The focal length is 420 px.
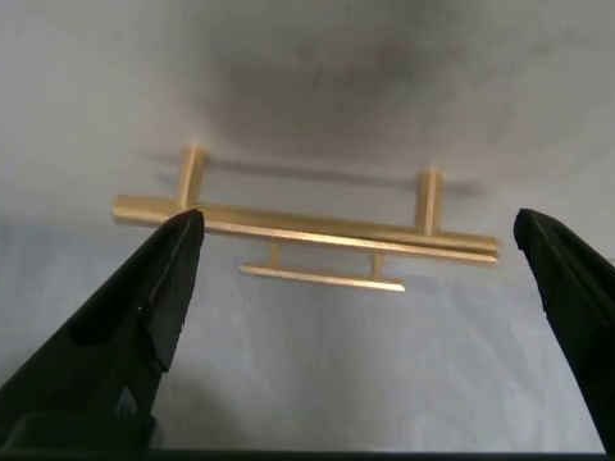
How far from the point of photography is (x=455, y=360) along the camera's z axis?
1.712 feet

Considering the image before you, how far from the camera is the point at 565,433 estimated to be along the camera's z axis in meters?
0.496

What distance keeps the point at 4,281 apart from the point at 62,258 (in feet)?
0.282

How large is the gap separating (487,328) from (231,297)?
0.333 meters

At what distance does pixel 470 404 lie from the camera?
0.513 meters

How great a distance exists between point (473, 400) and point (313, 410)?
0.202m

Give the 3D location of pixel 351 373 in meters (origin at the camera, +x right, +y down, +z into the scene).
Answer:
(0.057, 0.182, 0.533)

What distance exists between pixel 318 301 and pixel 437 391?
0.188m

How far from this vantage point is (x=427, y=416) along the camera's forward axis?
51.6 cm

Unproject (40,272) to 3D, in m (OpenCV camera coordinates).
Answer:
(-0.355, 0.056, 0.577)

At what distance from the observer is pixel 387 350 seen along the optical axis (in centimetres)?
53.2

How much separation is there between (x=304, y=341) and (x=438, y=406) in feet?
0.616

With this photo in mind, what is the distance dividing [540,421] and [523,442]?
0.033m

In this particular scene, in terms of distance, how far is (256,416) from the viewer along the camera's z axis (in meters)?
0.535

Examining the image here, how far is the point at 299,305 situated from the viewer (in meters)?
0.547

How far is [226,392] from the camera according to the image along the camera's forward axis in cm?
54.2

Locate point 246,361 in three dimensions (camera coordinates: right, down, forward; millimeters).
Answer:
(-77, 169, 546)

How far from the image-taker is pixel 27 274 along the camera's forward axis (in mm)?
579
